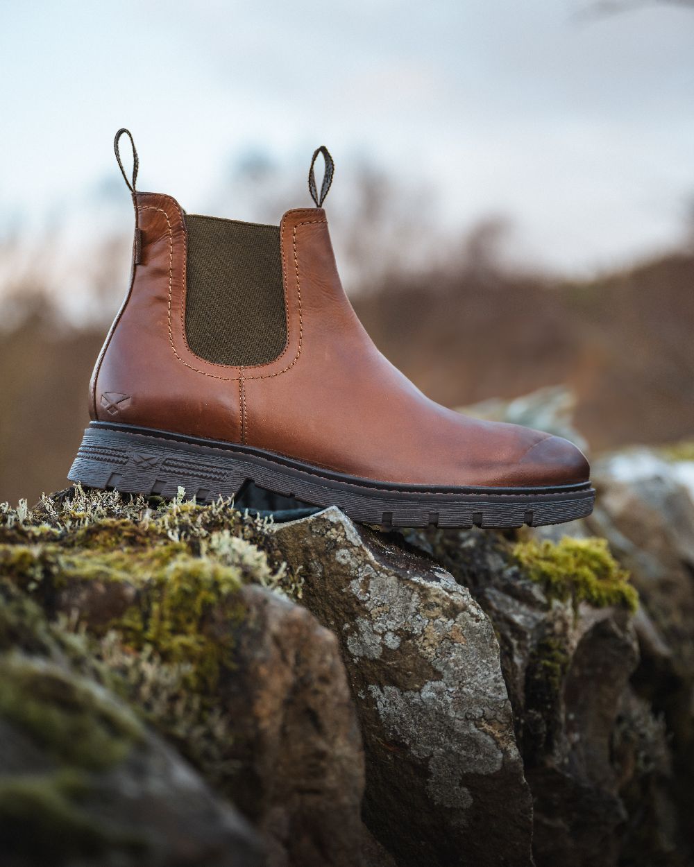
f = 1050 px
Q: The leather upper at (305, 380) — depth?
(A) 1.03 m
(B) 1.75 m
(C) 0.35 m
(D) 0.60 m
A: D
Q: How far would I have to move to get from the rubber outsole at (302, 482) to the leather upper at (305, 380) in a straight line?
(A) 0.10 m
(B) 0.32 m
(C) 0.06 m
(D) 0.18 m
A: C
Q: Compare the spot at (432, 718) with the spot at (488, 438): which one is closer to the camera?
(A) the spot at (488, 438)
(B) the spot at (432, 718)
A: B
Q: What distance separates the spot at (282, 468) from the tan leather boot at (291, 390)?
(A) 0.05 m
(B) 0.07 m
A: A
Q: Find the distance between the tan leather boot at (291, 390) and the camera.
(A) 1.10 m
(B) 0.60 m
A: B
